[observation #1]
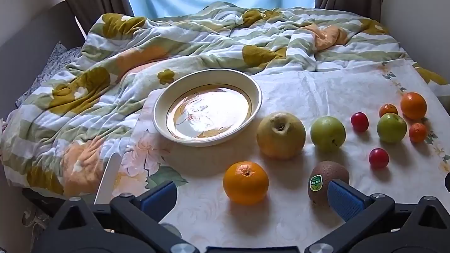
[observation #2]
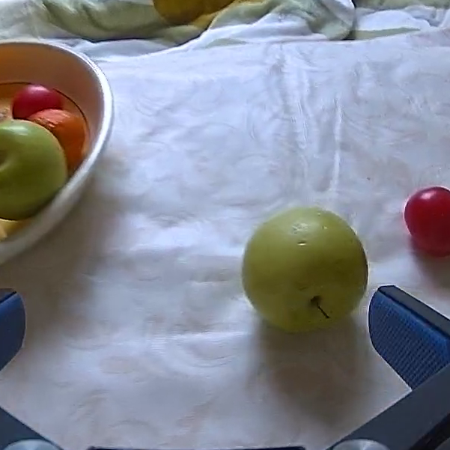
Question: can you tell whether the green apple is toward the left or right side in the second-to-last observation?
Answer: Right.

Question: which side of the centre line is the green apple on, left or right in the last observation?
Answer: Right.

